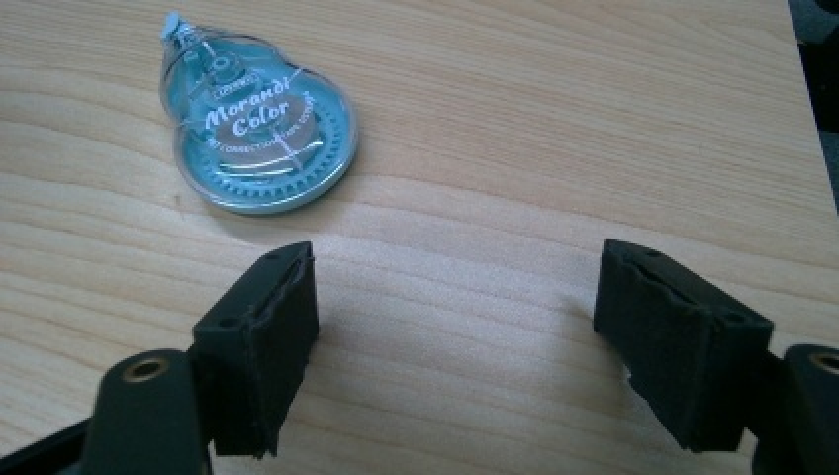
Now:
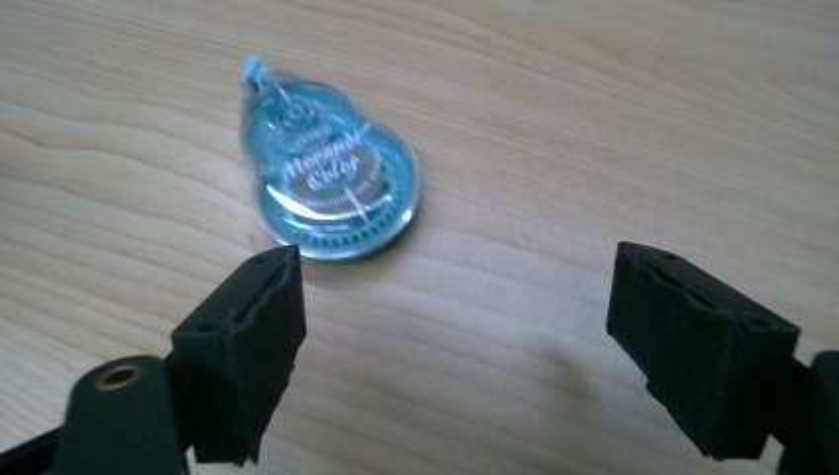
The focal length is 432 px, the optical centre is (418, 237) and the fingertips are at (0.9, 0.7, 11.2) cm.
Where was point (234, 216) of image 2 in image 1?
[158, 178]
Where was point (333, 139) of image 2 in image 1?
[261, 87]
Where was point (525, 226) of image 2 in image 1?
[470, 168]
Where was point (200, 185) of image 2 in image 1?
[119, 148]
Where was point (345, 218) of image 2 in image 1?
[276, 166]
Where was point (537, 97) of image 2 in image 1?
[478, 47]
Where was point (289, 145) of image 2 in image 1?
[214, 95]
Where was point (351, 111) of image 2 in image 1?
[280, 60]
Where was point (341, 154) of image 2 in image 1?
[269, 100]
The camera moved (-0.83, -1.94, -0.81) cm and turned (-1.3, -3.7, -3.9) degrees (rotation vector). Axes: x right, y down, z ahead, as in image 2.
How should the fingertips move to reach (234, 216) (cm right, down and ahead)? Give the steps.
Match in image 1: (158, 178)
Lens distortion: small
With the camera's turn undone = (158, 178) rotated by (1.3, 3.7, 3.9) degrees = (198, 154)
Disparity in y = 154 − 216 = -62 px
Pixels from centre = 154 − 237 = -83 px
Depth = (focal length × move down − pixels from centre × move ahead) ÷ disparity = (432 × (-1.94) − (-83) × (-0.81)) ÷ (-62) = (-838.08 − 67.23) ÷ (-62) = -905.31 ÷ (-62) = 14.6 cm
Right of the camera = (x − centre x) × depth ÷ focal length = (234 − 418) × 14.6 ÷ 432 = -6.2 cm
Down from the camera = (y − centre y) × depth ÷ focal length = (216 − 237) × 14.6 ÷ 432 = -0.7 cm
From the fingertips = (right, down, depth) − fingertips = (-6.2, -0.7, 14.6) − (0.9, 0.7, 11.2) = (-7.1, -1.4, 3.4) cm
Would the fingertips close on that exact spot? no
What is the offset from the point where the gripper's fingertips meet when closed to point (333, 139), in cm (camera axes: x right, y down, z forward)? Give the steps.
Match in image 1: (261, 87)
Lens distortion: small
With the camera's turn undone = (261, 87) rotated by (1.3, 3.7, 3.9) degrees = (301, 70)
Disparity in y = 70 − 139 = -69 px
Pixels from centre = 70 − 237 = -167 px
Depth = (focal length × move down − pixels from centre × move ahead) ÷ disparity = (432 × (-1.94) − (-167) × (-0.81)) ÷ (-69) = (-838.08 − 135.27) ÷ (-69) = -973.35 ÷ (-69) = 14.1 cm
Right of the camera = (x − centre x) × depth ÷ focal length = (333 − 418) × 14.1 ÷ 432 = -2.8 cm
Down from the camera = (y − centre y) × depth ÷ focal length = (139 − 237) × 14.1 ÷ 432 = -3.2 cm
From the fingertips = (right, down, depth) − fingertips = (-2.8, -3.2, 14.1) − (0.9, 0.7, 11.2) = (-3.7, -3.9, 2.9) cm
Would the fingertips close on that exact spot? no
